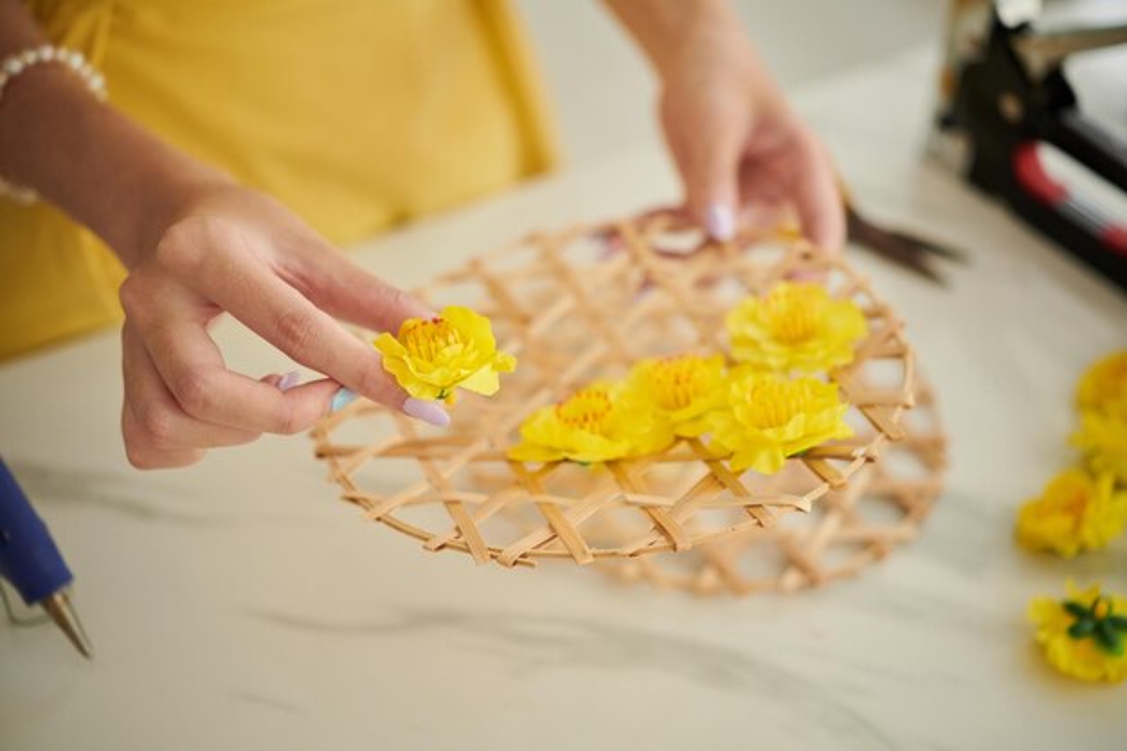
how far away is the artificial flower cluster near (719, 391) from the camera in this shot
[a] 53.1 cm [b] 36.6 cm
[a]
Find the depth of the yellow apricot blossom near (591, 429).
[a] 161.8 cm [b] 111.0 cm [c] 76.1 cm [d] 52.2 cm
[d]
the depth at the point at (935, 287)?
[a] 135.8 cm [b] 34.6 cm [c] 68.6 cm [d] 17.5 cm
[c]
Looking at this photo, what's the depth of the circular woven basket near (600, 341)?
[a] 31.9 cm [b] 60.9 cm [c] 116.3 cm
[b]
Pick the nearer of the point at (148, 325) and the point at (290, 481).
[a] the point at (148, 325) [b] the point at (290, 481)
[a]
